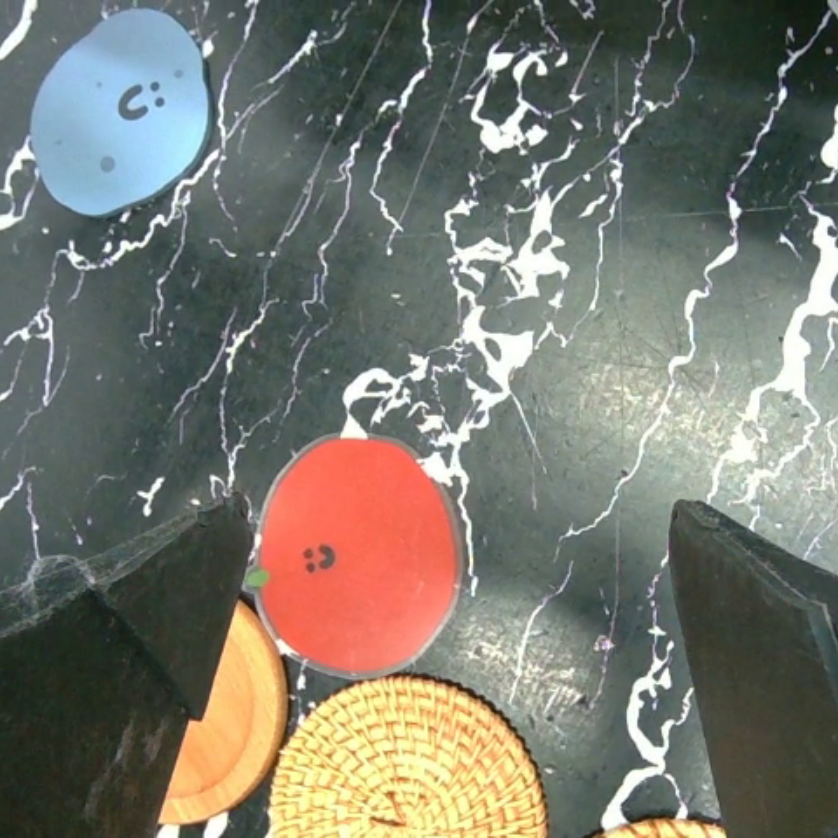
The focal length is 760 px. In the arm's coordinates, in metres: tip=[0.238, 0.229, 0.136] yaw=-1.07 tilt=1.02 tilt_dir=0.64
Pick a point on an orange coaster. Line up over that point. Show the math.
Orange coaster: pixel (231, 742)
Going straight down, the gripper lands at: (540, 521)
Gap right in the picture ≈ -0.114 m
Gap up in the picture ≈ -0.080 m
Picture right, in the arm's axes = (cos(yaw), sin(yaw)) = (cos(-1.07), sin(-1.07)) = (0.480, -0.877)
Picture up, in the arm's axes = (-sin(yaw), cos(yaw)) = (0.877, 0.480)
Move = gap right × picture right + gap up × picture up = -0.114 × (0.480, -0.877) + (-0.080) × (0.877, 0.480) = (-0.125, 0.062) m
Goal = tip + move = (0.238, 0.229) + (-0.125, 0.062) = (0.113, 0.291) m
Distance to move = √((-0.125)² + 0.062²) = 0.140 m
Lined up already (within 0.02 m)? 0.140 ≥ 0.02, so no
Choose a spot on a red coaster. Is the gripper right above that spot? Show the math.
Red coaster: pixel (358, 533)
Going straight down, the gripper lands at: (540, 521)
Gap right in the picture ≈ -0.068 m
Gap up in the picture ≈ -0.004 m
Picture right, in the arm's axes = (cos(yaw), sin(yaw)) = (cos(-1.07), sin(-1.07)) = (0.480, -0.877)
Picture up, in the arm's axes = (-sin(yaw), cos(yaw)) = (0.877, 0.480)
Move = gap right × picture right + gap up × picture up = -0.068 × (0.480, -0.877) + (-0.004) × (0.877, 0.480) = (-0.036, 0.058) m
Goal = tip + move = (0.238, 0.229) + (-0.036, 0.058) = (0.202, 0.287) m
Distance to move = √((-0.036)² + 0.058²) = 0.068 m
Lined up (within 0.02 m)? 0.068 ≥ 0.02, so no
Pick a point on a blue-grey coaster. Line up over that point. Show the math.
Blue-grey coaster: pixel (123, 105)
Going straight down, the gripper lands at: (540, 521)
Gap right in the picture ≈ -0.172 m
Gap up in the picture ≈ 0.174 m
Picture right, in the arm's axes = (cos(yaw), sin(yaw)) = (cos(-1.07), sin(-1.07)) = (0.480, -0.877)
Picture up, in the arm's axes = (-sin(yaw), cos(yaw)) = (0.877, 0.480)
Move = gap right × picture right + gap up × picture up = -0.172 × (0.480, -0.877) + 0.174 × (0.877, 0.480) = (0.070, 0.234) m
Goal = tip + move = (0.238, 0.229) + (0.070, 0.234) = (0.308, 0.463) m
Distance to move = √(0.070² + 0.234²) = 0.244 m
Lined up already (within 0.02 m)? 0.244 ≥ 0.02, so no
